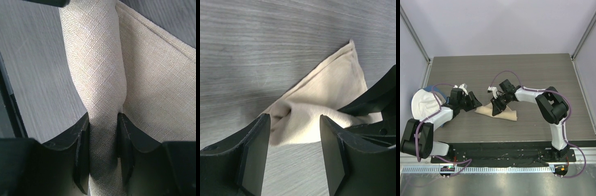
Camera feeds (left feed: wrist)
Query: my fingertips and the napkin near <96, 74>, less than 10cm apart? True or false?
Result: True
